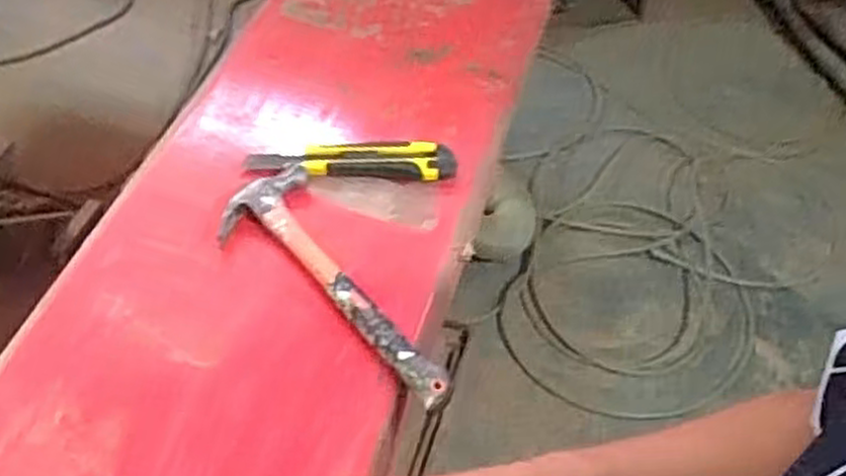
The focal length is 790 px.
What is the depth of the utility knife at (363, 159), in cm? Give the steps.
Edges: (245, 160), (456, 160)
Physical size across the view ≈ 19.8 cm
Size in pixels = 456 - 245 = 211 px
Distance from the camera = focal length · physical size / size in pixels = 790 · 19.8 / 211 = 74.1 cm
